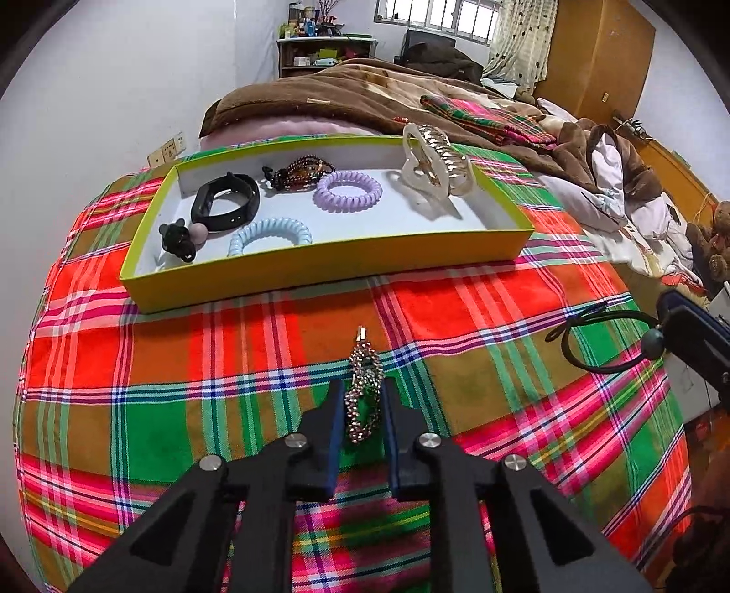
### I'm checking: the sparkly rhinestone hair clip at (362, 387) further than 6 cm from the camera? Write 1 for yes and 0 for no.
1

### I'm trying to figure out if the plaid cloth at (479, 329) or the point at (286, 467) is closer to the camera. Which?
the point at (286, 467)

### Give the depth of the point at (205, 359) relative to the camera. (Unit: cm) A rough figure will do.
around 13 cm

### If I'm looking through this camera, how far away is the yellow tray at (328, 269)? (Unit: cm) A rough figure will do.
around 16 cm

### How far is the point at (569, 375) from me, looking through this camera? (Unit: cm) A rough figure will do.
around 14 cm

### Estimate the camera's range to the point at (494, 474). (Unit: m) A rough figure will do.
around 0.06 m

